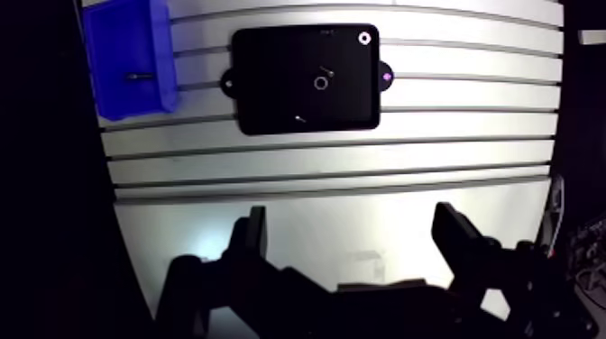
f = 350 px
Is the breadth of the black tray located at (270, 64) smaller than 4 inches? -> no
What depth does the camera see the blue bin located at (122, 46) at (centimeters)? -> Roughly 44.8 centimeters from the viewpoint.
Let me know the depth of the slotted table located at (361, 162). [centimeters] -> Around 52.1 centimeters.
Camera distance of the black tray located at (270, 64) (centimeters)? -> Approximately 46.2 centimeters.
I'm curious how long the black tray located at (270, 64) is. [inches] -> It's 9.5 inches long.
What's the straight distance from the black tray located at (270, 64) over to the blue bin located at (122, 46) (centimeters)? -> Looks like 22.6 centimeters.
